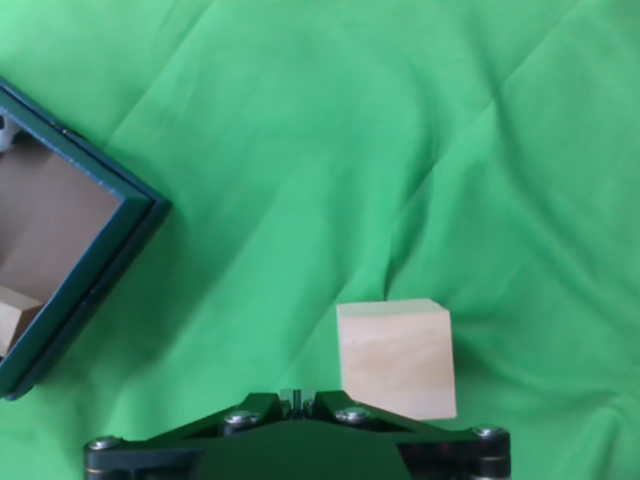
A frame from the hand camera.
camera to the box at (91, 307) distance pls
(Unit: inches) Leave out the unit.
15

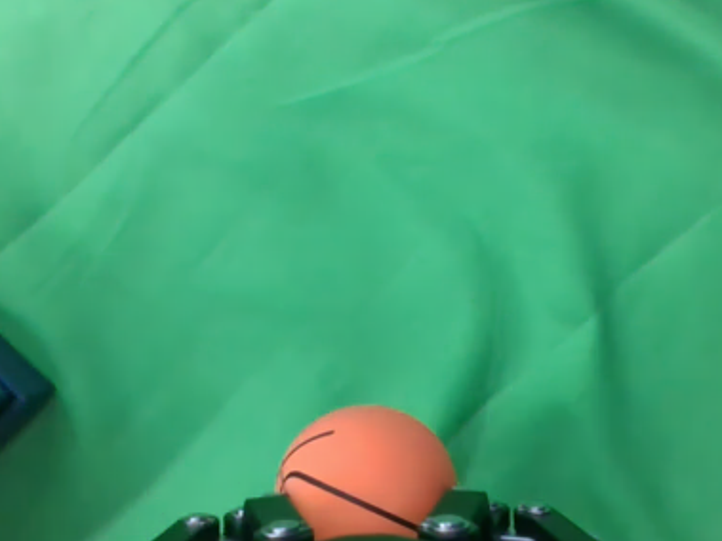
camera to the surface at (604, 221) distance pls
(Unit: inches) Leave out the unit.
13

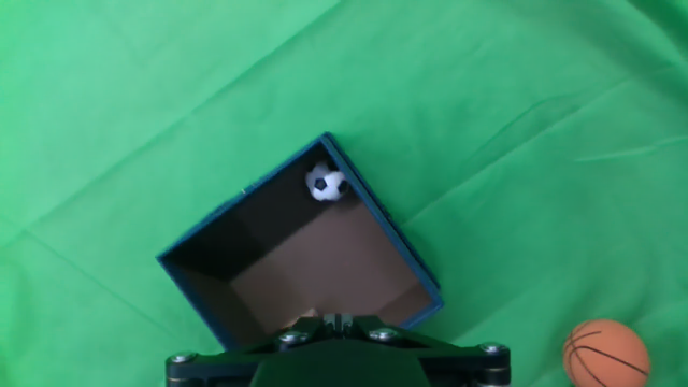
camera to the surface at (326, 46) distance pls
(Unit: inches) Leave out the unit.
16

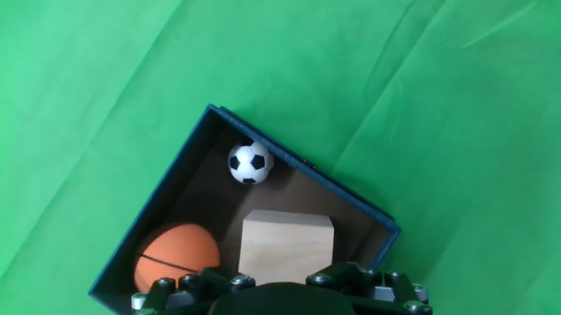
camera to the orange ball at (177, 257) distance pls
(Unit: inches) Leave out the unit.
11

